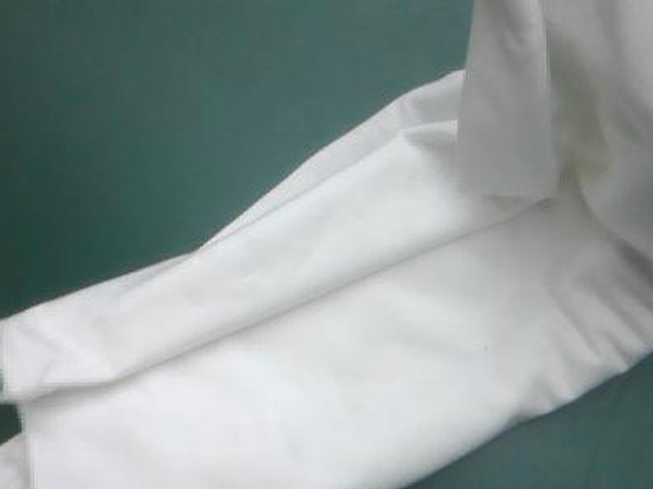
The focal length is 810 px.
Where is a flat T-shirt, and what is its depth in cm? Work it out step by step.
Location: (302, 412)
Endpoints: (361, 125), (545, 414)
Size in the image = √((545 − 361)² + (414 − 125)²) = 343 px
Physical size ≈ 15.2 cm
Distance from the camera = focal length × physical size ÷ size in the image = 810 × 15.2 ÷ 343 = 35.9 cm
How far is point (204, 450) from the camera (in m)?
0.331
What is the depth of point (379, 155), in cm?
35.1
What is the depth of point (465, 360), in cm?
34.7
